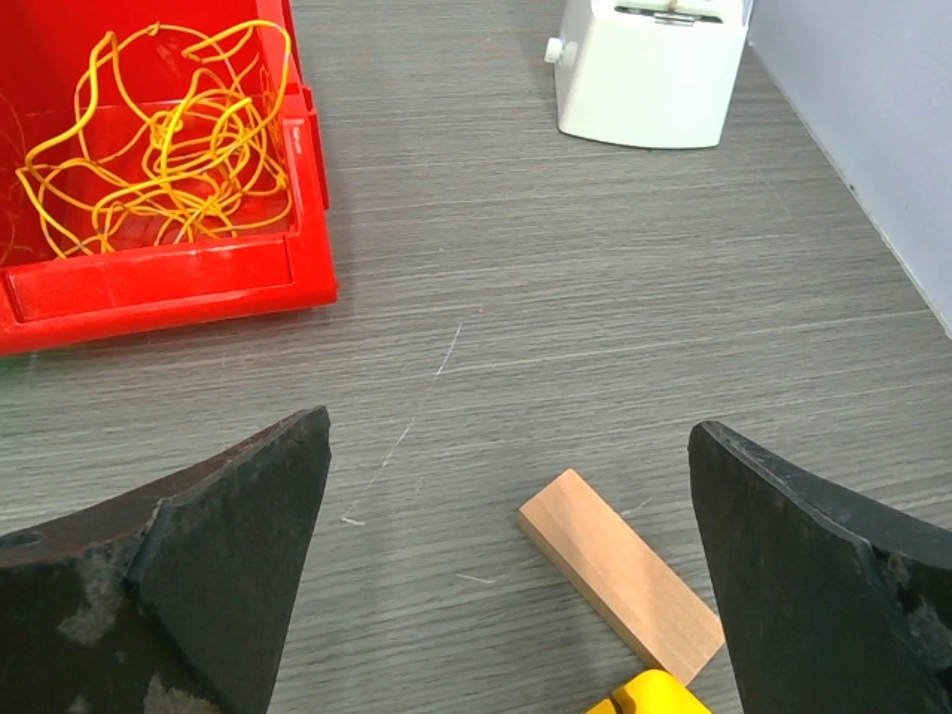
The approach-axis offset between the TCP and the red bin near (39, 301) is 7 cm.
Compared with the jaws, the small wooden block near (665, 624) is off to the right.
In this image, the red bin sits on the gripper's left.
